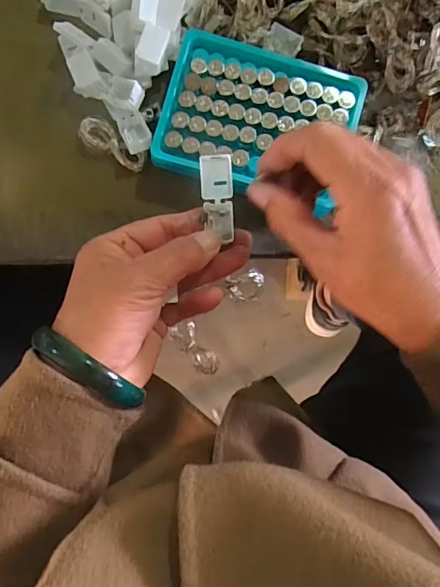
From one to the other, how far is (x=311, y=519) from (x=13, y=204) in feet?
0.92

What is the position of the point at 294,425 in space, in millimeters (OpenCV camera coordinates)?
(63, 112, 396)

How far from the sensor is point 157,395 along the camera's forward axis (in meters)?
0.45

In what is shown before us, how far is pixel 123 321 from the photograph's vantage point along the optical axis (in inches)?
9.51

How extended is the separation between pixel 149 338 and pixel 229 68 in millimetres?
189

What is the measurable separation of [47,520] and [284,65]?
1.023 ft

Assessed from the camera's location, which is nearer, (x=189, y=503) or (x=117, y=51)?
(x=189, y=503)

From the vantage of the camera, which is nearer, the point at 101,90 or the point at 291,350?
the point at 101,90

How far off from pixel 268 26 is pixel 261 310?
0.73 meters

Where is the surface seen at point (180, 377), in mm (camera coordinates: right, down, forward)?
(-88, 187, 1042)

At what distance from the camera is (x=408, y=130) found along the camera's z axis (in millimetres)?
344

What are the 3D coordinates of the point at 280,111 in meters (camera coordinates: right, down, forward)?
(0.041, -0.122, 0.314)

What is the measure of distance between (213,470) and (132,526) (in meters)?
0.05

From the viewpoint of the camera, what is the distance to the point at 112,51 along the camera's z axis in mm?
320

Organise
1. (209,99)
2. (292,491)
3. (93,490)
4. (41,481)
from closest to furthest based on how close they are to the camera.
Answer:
(292,491), (41,481), (93,490), (209,99)

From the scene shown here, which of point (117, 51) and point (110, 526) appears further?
point (117, 51)

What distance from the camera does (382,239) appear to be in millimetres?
223

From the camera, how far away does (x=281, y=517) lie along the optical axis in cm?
20.1

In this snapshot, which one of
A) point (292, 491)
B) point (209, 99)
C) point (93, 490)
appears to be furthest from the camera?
point (209, 99)

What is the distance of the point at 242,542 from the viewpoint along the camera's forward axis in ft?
0.66

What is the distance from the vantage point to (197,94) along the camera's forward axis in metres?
0.31

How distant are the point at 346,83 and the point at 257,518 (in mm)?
275

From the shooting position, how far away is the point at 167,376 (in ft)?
3.39
